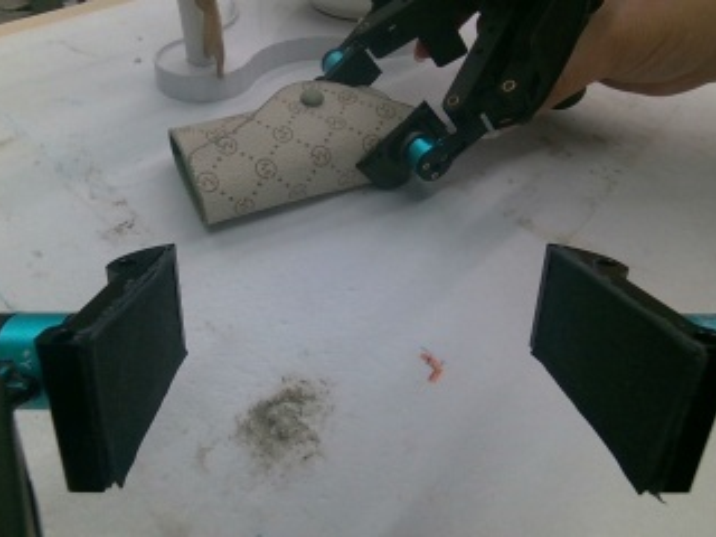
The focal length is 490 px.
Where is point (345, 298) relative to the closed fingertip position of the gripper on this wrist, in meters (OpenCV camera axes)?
(-0.005, 0.005, 0.073)

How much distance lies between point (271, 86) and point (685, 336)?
0.882ft

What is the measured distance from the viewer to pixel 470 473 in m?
0.146

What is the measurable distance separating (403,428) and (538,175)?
158mm

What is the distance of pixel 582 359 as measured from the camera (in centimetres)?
9.3

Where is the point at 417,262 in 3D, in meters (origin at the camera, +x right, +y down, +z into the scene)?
(0.024, -0.002, 0.203)

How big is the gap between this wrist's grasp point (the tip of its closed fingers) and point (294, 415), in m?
0.059

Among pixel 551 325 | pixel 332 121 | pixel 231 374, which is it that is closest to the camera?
pixel 551 325

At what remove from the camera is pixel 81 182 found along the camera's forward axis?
0.707 ft

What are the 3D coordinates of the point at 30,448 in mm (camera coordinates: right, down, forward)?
(-92, 51, 128)

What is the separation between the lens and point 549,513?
141 mm

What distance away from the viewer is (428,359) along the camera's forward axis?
0.563ft

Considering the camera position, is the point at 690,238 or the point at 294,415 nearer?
the point at 294,415

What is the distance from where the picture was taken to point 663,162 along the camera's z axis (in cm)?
27.2

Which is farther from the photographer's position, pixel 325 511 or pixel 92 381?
pixel 325 511

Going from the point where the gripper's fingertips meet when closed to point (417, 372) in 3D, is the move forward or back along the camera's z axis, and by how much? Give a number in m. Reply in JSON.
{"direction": "forward", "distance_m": 0.054}

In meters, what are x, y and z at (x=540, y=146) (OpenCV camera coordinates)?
(0.098, -0.066, 0.272)

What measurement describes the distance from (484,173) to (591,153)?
2.65 inches

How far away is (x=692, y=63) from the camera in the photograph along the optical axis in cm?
22.7

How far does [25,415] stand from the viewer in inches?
5.26

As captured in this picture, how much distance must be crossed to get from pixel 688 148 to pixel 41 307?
1.082 ft

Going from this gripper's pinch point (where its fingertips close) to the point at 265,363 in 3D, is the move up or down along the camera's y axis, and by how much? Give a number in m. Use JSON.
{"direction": "down", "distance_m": 0.026}

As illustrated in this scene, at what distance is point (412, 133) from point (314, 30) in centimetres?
15.7

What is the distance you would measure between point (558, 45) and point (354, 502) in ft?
0.585

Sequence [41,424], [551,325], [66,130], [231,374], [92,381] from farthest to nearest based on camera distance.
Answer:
1. [66,130]
2. [231,374]
3. [41,424]
4. [551,325]
5. [92,381]

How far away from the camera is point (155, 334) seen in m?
0.088

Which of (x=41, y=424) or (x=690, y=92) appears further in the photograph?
(x=690, y=92)
